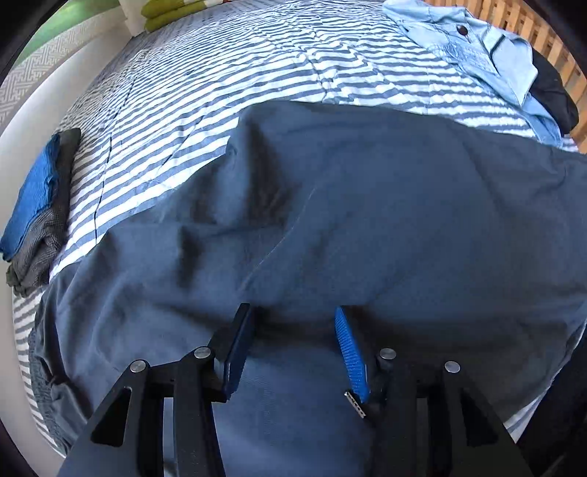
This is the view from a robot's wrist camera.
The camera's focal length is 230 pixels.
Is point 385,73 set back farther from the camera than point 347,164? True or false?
true
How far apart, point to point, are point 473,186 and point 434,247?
about 6.7 cm
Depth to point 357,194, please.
about 13.3 cm
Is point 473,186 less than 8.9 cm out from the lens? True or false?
false
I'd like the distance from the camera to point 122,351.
about 11.6 cm
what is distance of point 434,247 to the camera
about 12.1 cm
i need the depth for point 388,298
about 11.8 cm
